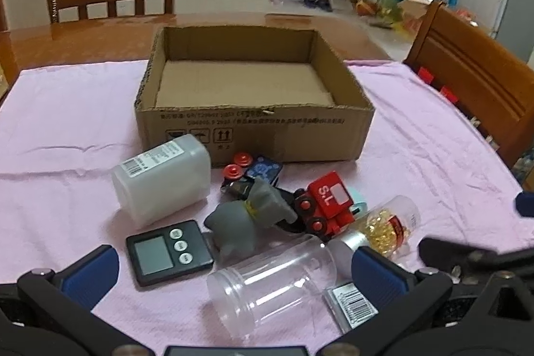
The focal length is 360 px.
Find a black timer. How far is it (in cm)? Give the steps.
Location: (172, 252)
Endpoints: (131, 263), (206, 242)
Size in pixels = √((206 − 131)² + (263 − 242)²) = 78 px
Actual size ≈ 6.8 cm
Depth = focal length × actual size / size in pixels = 360 × 6.8 / 78 = 31.4 cm
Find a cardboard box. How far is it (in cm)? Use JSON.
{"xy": [276, 93], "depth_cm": 49.4}
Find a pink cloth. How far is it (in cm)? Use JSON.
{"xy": [36, 200], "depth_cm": 33.6}
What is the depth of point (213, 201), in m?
0.36
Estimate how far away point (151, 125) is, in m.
0.35
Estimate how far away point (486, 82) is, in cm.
54.9
